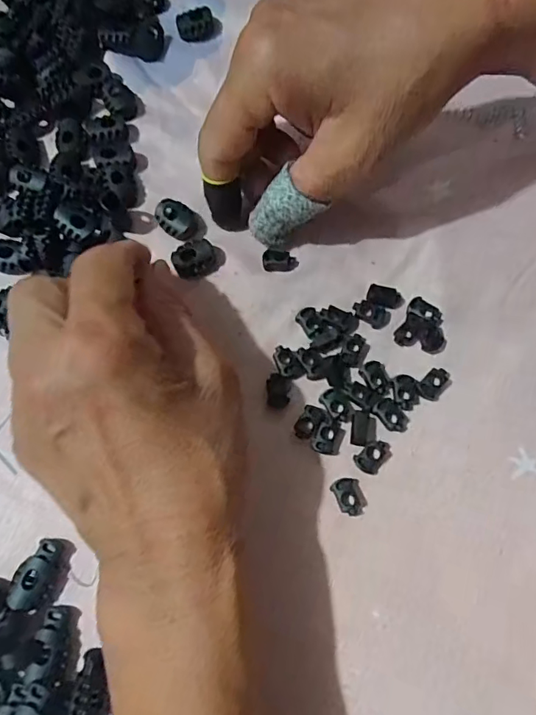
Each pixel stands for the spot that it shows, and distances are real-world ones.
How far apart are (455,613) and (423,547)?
28mm

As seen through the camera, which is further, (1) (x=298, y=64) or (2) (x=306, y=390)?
(2) (x=306, y=390)

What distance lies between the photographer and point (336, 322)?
0.790 ft

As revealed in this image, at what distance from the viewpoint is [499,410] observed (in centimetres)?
22.7

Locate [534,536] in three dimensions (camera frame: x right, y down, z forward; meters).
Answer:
(0.114, 0.077, 0.210)

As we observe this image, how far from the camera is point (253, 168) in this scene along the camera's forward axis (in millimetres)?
253

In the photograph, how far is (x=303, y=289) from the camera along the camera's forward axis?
0.25 metres

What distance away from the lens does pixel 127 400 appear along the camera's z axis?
0.505 ft

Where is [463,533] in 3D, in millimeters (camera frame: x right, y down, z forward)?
(85, 76, 211)

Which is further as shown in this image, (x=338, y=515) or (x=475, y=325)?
(x=475, y=325)

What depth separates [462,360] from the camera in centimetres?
23.3

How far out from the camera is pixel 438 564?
8.20 inches

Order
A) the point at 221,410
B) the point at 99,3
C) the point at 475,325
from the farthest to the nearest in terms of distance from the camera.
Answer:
the point at 99,3 > the point at 475,325 > the point at 221,410

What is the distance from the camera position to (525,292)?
24.0 centimetres

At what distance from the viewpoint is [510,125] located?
27.1 cm

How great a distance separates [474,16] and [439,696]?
254 millimetres

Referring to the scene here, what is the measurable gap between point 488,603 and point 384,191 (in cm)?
20.2

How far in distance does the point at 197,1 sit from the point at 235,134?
0.517 ft

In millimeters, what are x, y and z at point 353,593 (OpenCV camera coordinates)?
(36, 100, 205)

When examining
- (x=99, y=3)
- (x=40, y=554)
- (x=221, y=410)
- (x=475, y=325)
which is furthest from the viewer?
(x=99, y=3)

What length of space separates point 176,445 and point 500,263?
0.612ft

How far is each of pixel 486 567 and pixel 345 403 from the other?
9.1 centimetres

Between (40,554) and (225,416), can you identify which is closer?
(225,416)
